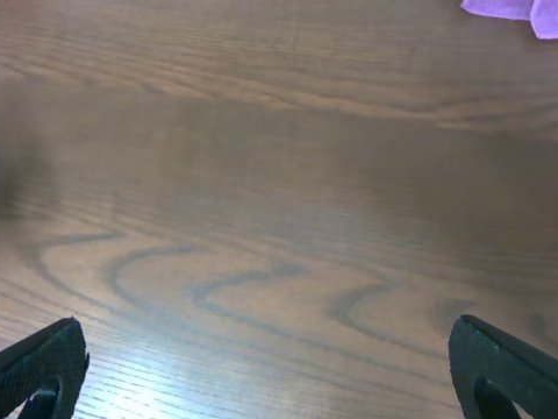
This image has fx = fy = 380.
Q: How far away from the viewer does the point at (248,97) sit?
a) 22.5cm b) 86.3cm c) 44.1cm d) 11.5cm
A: c
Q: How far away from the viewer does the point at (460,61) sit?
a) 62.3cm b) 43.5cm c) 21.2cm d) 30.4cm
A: b
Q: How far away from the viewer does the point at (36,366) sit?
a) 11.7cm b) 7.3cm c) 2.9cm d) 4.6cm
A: b
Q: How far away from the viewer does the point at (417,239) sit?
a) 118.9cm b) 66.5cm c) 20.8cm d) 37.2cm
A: d
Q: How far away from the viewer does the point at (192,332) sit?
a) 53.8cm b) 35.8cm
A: b
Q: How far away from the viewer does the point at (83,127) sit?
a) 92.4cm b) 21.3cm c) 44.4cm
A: c
